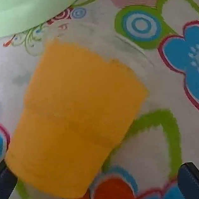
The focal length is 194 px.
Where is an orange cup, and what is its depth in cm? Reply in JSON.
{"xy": [75, 119], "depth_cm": 9.0}
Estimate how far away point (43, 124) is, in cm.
9.1
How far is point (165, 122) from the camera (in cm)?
13.8
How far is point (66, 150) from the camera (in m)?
0.092
